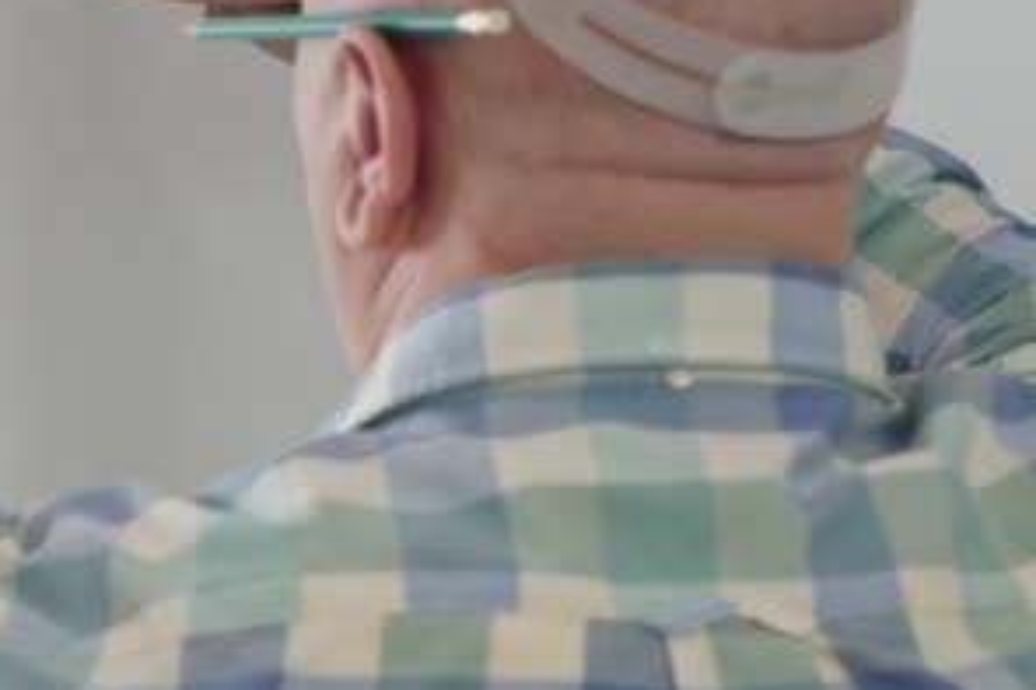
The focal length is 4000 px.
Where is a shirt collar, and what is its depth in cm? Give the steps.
Pixel: (631, 334)
Edges: (379, 355), (862, 313)
Size in the image = sqrt((862 - 379)^2 + (355 - 313)^2) = 485 px
Physical size: about 15.2 cm
Depth = focal length * physical size / size in the image = 4000 * 15.2 / 485 = 125.4 cm
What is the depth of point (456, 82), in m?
1.272
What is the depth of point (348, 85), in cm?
129.4
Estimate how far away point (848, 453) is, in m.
1.282
